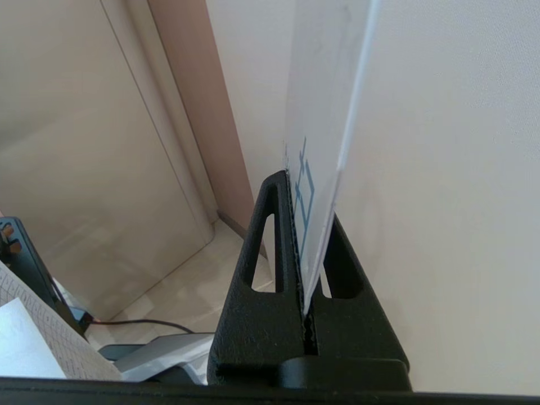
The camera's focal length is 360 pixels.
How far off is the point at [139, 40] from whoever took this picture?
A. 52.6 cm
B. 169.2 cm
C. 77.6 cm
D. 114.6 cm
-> C.
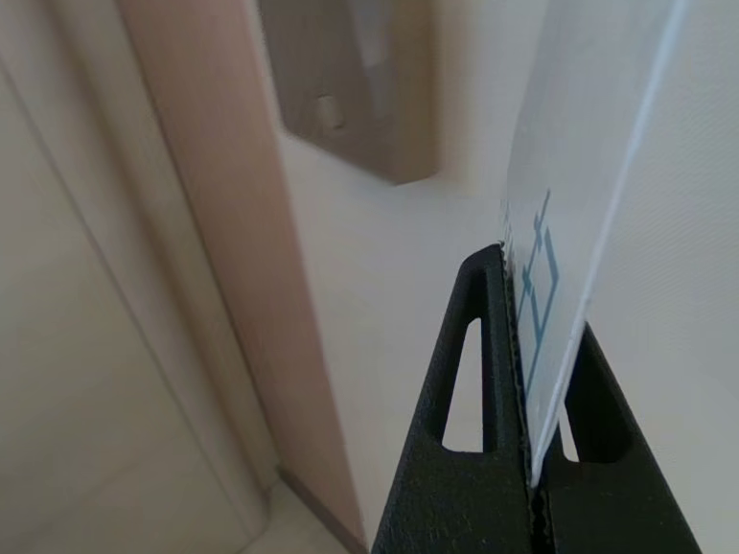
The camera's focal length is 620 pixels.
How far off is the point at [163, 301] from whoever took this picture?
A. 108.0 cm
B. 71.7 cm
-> B.
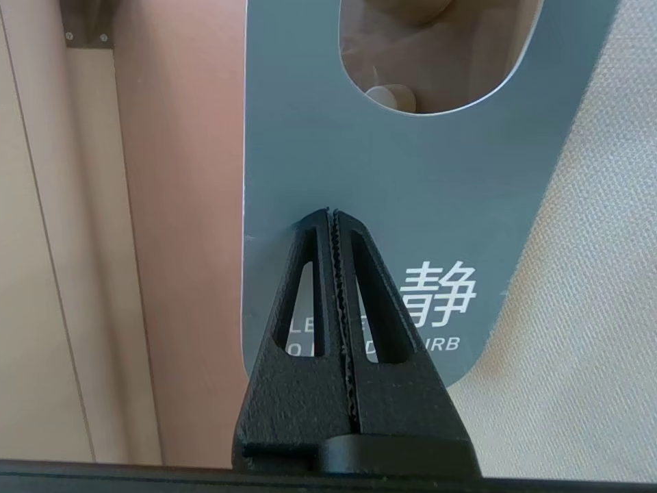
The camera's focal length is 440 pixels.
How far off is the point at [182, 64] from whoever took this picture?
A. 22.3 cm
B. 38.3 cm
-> B.
